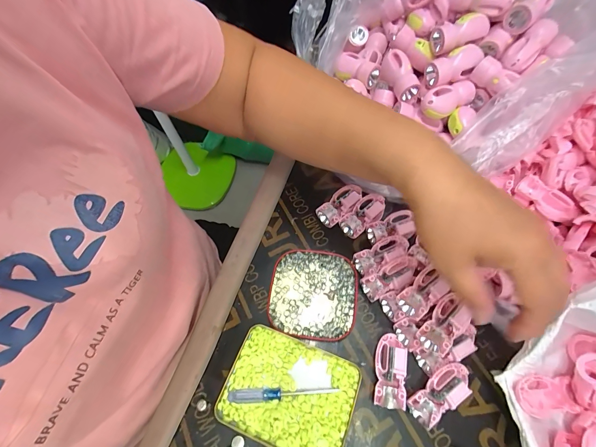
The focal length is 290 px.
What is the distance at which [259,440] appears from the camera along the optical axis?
27.7 cm

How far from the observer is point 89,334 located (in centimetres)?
19.8

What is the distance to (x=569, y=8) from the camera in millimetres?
336

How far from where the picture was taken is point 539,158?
383 mm

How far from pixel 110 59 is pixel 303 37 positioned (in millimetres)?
303

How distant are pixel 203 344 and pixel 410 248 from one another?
26.1cm

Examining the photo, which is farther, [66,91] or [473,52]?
[473,52]

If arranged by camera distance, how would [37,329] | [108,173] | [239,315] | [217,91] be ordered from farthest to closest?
[239,315], [217,91], [108,173], [37,329]

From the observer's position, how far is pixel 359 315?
0.34 m

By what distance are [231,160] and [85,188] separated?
3.711 feet

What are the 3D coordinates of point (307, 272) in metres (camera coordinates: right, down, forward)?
(0.012, 0.060, 0.358)

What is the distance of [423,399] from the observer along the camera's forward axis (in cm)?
28.2

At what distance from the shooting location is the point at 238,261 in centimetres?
36.1

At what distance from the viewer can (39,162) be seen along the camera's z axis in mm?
176

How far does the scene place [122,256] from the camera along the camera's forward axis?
209mm

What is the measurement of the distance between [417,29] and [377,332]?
393 millimetres

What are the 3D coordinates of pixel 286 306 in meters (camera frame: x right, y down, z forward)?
(-0.013, 0.097, 0.341)

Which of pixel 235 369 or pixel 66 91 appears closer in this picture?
pixel 66 91

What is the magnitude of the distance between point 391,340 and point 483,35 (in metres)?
0.38

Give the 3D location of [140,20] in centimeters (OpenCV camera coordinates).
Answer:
(-11.4, -14.8, 21.3)

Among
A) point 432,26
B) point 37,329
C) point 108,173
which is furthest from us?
point 432,26

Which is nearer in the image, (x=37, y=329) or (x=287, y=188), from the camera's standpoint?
(x=37, y=329)

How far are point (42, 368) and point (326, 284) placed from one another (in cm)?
25.7
